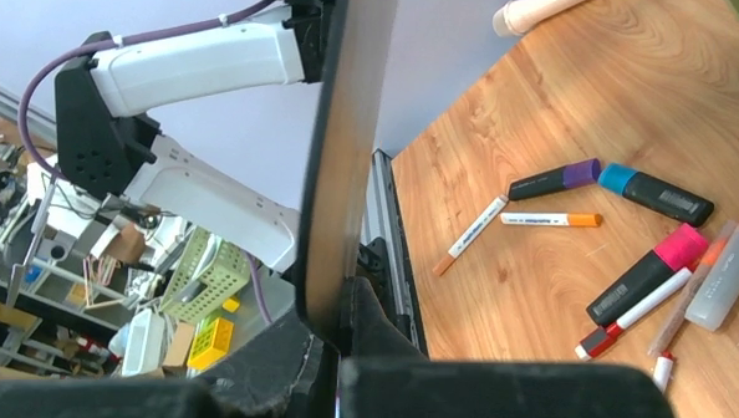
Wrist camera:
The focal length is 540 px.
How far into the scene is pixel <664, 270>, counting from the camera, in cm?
42 cm
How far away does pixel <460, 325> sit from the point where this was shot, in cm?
57 cm
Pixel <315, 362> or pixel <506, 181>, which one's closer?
pixel <315, 362>
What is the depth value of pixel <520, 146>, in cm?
65 cm
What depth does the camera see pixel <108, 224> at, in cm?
96 cm
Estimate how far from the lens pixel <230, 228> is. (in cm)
58 cm
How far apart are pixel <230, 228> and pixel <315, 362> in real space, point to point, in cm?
52 cm
